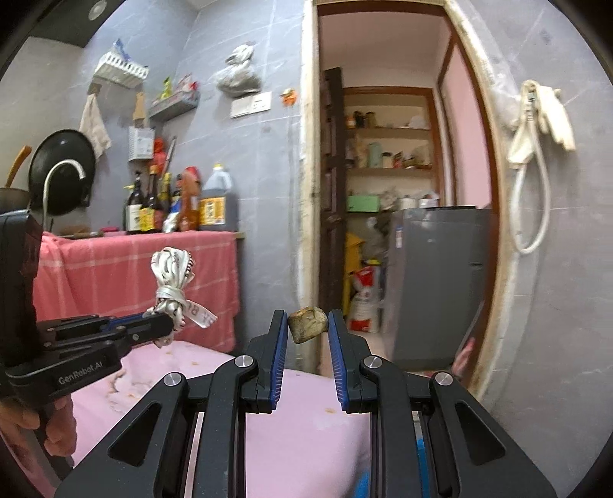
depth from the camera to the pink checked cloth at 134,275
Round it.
It's roughly 40 centimetres from the lens.
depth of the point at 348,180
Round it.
It's roughly 196 centimetres from the lens.
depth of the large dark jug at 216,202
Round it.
It's roughly 75 centimetres from the lens.
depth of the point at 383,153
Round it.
It's roughly 185 centimetres from the lens.
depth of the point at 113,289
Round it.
It's roughly 35 centimetres from the lens.
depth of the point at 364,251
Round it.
It's roughly 172 centimetres from the lens.
